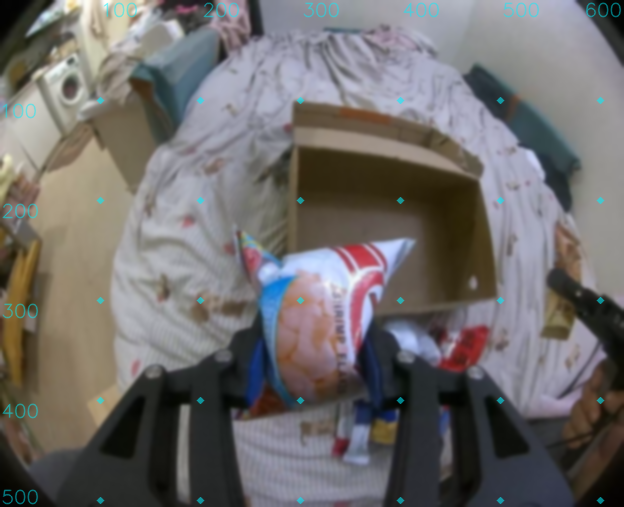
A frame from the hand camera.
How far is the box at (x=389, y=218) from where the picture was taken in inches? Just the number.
14.4
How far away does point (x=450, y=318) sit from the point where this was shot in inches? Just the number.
12.5
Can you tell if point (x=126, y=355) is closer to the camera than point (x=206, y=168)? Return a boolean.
true
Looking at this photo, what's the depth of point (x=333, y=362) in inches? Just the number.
3.3
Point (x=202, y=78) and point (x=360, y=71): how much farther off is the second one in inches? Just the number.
10.5
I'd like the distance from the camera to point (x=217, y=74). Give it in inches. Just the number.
19.5
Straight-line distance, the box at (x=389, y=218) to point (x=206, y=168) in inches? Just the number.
13.2
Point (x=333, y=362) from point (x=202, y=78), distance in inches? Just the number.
28.1
